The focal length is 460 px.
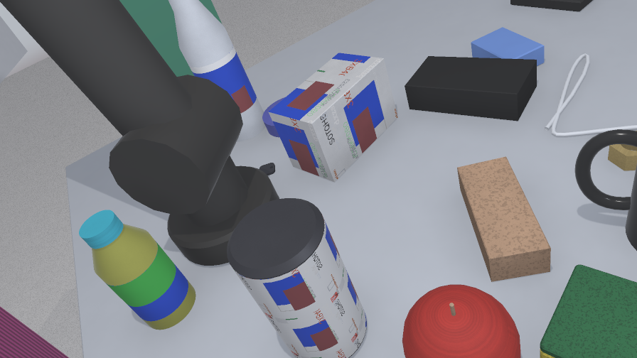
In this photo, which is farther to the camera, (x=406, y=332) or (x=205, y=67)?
(x=205, y=67)

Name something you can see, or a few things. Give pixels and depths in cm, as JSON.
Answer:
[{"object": "block", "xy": [507, 46], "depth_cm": 54.4}, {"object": "can", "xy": [298, 278], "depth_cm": 27.3}, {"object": "bottle", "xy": [138, 270], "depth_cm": 37.3}, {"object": "box", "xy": [473, 86], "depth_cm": 48.9}]

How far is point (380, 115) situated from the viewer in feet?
1.713

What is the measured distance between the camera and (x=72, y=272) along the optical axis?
174.6cm

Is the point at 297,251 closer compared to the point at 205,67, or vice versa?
the point at 297,251

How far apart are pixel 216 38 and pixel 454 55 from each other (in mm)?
312

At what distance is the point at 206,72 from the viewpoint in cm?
55.0

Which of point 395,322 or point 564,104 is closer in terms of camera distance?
point 395,322

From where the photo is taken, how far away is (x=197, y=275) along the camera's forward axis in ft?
1.493

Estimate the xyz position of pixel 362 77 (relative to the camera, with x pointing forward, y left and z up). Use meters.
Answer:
(0.481, -0.046, 0.106)

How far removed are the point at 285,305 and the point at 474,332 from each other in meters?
0.113

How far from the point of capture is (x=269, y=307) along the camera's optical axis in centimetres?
29.3

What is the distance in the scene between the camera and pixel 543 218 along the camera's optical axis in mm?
382

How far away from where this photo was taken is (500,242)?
1.120 ft

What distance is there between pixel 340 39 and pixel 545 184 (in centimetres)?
45.5

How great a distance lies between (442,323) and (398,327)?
0.084m

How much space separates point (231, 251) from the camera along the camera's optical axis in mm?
287

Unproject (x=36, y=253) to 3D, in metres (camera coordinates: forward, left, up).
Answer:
(1.913, 1.177, -0.310)
